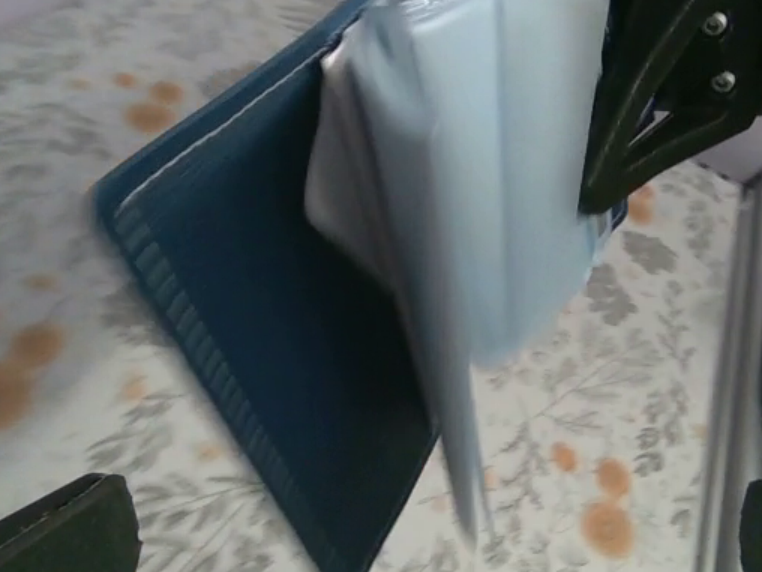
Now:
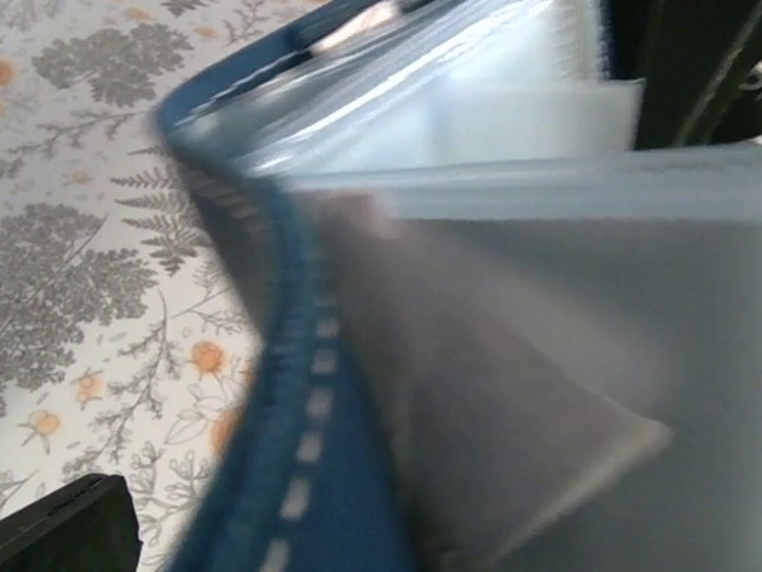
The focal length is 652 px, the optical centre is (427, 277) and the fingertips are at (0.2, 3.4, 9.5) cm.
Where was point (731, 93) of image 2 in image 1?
[692, 31]
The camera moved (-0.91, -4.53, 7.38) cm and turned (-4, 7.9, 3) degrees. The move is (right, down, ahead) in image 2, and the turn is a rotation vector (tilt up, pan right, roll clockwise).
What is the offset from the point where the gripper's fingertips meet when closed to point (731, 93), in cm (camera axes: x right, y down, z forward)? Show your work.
Same point in image 1: (692, 31)
Lens distortion: small
Corrected for the turn = (692, 31) rotated by (4, -7.9, -3) degrees = (584, -21)
Shift in x = 584 − 731 = -147 px
Pixels from centre = 584 − 427 = 157 px
Depth = (focal length × move right − pixels from centre × move ahead) / shift = (652 × (-0.91) − 157 × 7.38) / (-147) = (-593.32 − 1158.66) / (-147) = -1751.98 / (-147) = 11.9 cm
Right of the camera = (x − centre x) × depth / focal length = (731 − 427) × 11.9 / 652 = 5.5 cm
Down from the camera = (y − centre y) × depth / focal length = (93 − 277) × 11.9 / 652 = -3.4 cm
Offset = (right, down, depth) − fingertips = (5.5, -3.4, 11.9) − (0.2, 3.4, 9.5) = (5.3, -6.8, 2.4) cm
Between the fingers? no
